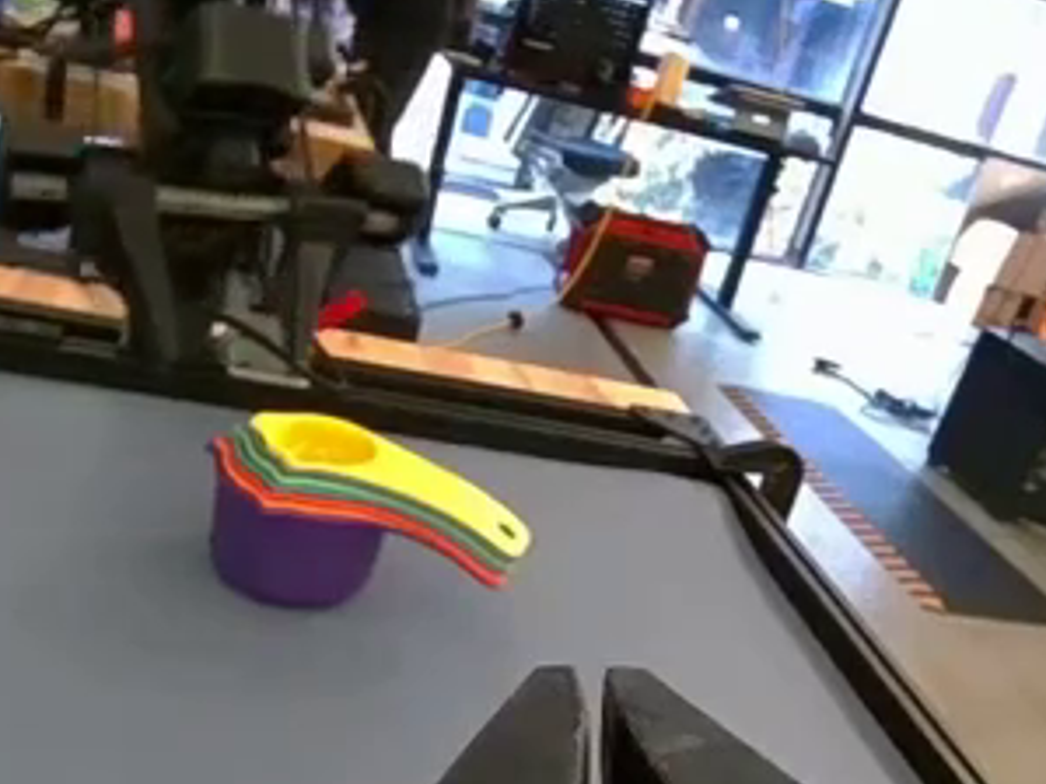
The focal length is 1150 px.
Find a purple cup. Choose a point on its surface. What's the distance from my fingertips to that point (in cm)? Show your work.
Where the fingertips would meet: pixel (619, 733), depth ≈ 10.9 cm
Purple cup: pixel (292, 561), depth ≈ 50.5 cm
Forward = object depth − fingertip depth = 50.5 − 10.9 = 39.6 cm
Right of the fingertips ≈ -10.6 cm
Down from the fingertips ≈ -0.8 cm
Distance = √(forward² + right² + down²) = √(39.6² + (-10.6)² + (-0.8)²) = 41.0 cm
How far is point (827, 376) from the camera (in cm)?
441.5
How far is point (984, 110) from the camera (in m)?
4.99
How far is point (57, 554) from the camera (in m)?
0.51
